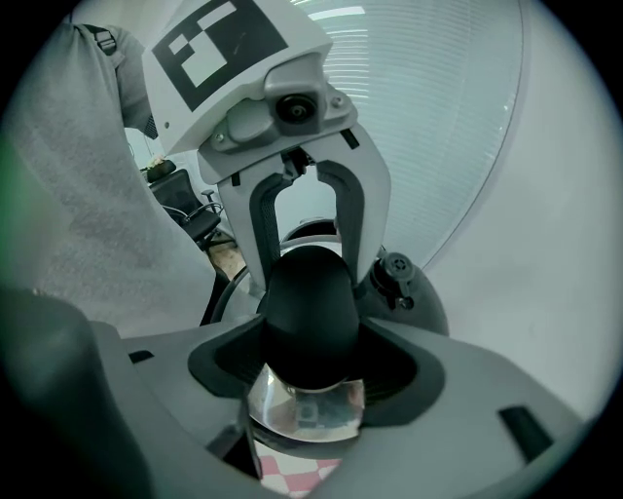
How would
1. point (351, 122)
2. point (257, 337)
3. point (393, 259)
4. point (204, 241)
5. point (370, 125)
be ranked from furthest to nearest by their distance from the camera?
point (204, 241)
point (370, 125)
point (393, 259)
point (257, 337)
point (351, 122)

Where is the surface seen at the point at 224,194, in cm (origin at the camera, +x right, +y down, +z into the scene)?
(-5.6, -3.4, 8.2)

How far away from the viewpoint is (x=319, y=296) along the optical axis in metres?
0.102

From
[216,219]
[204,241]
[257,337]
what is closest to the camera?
[257,337]

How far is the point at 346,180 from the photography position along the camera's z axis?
8.4 centimetres

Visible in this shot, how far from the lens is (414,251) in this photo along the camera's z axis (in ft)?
1.857

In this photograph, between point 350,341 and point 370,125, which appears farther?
point 370,125

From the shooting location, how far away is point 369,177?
7.6 centimetres

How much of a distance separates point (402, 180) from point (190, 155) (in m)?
1.964

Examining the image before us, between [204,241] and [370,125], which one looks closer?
[370,125]

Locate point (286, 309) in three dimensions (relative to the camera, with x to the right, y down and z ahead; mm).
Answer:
(-18, 44, 99)

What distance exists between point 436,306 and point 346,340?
0.105m

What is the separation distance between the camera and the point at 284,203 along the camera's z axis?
30.46 inches

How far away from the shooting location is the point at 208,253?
1.561m

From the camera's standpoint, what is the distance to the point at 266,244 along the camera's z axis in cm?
10.0

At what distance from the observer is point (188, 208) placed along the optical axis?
4.400 feet

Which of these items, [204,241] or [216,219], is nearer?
[216,219]

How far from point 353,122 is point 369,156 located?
0.021 metres

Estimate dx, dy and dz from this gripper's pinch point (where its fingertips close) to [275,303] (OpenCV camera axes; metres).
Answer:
(-0.020, -0.012, -0.004)

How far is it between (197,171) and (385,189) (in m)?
1.948

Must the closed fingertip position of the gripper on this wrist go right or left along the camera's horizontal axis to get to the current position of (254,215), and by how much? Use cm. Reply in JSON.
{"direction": "left", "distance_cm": 3.0}

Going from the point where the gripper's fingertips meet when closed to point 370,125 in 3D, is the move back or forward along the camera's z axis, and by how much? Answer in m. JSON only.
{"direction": "forward", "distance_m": 0.261}

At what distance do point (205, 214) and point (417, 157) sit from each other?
5.661 ft

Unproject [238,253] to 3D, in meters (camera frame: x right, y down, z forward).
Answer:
(-0.817, 0.072, 1.510)

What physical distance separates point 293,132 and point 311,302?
0.350 ft

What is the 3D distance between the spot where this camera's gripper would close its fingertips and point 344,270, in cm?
4.7

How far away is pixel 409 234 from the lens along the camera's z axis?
53.3 cm
